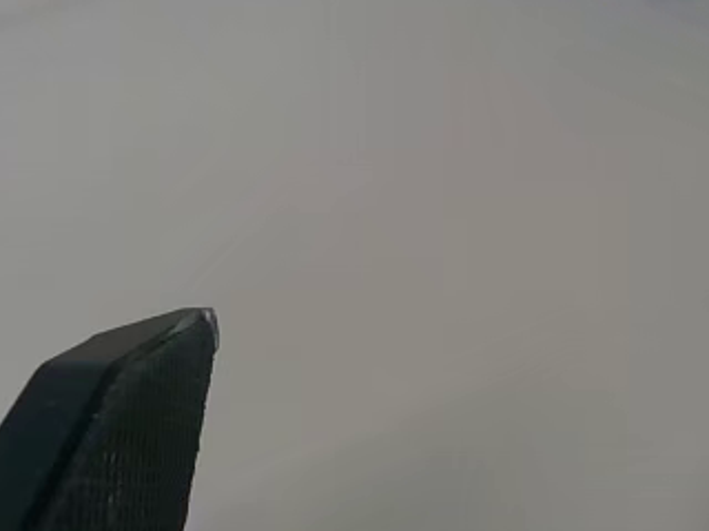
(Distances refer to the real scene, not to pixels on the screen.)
how far is it point (162, 452) to point (107, 368)
Answer:
~1.3 cm
Camera-to-point (7, 432) range?
Answer:
~7.3 cm
Please tell me the depth of point (43, 386) as seen from the camera.
Answer:
~7.8 cm
How far does point (191, 443) lie from the point of view of this shot?
Answer:
~9.9 cm
Tell me the distance from the viewpoint to point (107, 368).
Answer:
~8.0 cm
Could you estimate how far point (162, 452) is from the camera?
Answer:
~8.9 cm
Measure the straight-line distance from point (7, 432) to point (43, 386).
Answer:
~0.6 cm
